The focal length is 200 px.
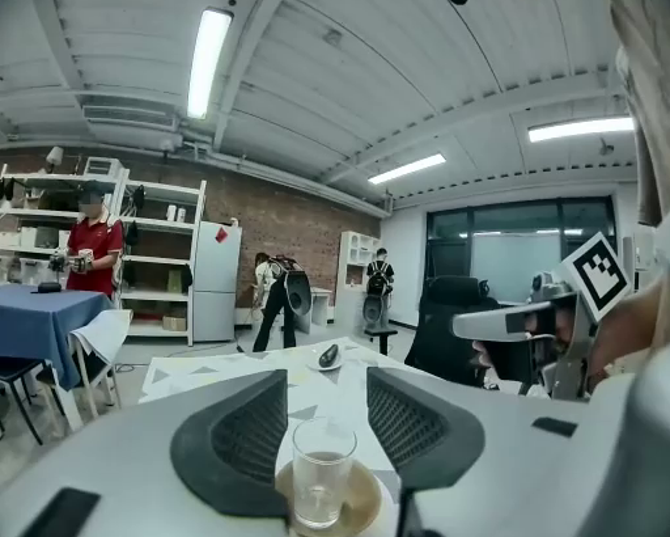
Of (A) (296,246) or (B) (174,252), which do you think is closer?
(B) (174,252)

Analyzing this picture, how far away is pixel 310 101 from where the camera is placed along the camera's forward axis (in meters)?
1.831

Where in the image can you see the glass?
[323, 473]

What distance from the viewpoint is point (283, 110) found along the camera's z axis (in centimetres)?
196.7

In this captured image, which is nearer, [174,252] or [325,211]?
[174,252]

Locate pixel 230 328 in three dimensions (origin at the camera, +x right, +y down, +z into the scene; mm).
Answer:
(-1340, 766, 2302)

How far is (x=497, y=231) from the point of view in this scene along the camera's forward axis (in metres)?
3.158

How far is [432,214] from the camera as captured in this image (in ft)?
14.093

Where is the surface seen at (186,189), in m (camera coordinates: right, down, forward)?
(-1.707, -0.931, 1.875)

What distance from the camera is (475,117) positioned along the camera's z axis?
1493 mm

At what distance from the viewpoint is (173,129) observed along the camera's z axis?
169.9cm

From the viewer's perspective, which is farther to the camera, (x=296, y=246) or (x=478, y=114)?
(x=296, y=246)

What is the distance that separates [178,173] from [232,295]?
198.8cm

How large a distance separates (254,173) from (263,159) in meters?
0.489

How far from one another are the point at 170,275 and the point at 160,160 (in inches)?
68.48

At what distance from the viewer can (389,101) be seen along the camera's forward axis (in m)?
1.752

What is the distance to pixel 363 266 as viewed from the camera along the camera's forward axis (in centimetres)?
437.8

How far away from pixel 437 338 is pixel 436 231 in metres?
3.738
